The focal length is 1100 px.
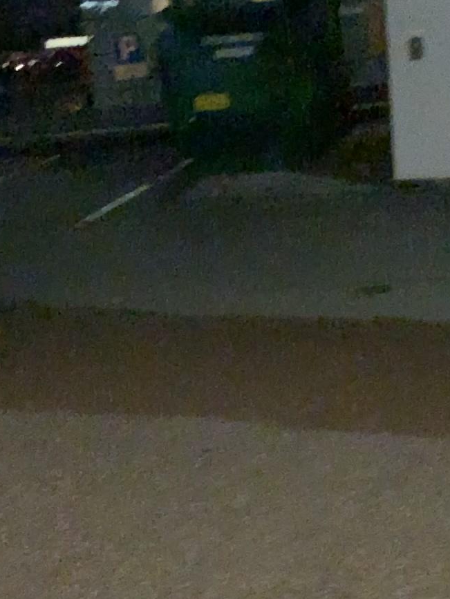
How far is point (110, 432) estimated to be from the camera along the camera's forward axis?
4824mm

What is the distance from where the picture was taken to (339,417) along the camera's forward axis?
186 inches

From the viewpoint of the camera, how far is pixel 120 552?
11.6ft

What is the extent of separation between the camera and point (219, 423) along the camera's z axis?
4.83 meters

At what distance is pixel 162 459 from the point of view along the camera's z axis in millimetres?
4395

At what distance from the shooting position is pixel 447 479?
389cm
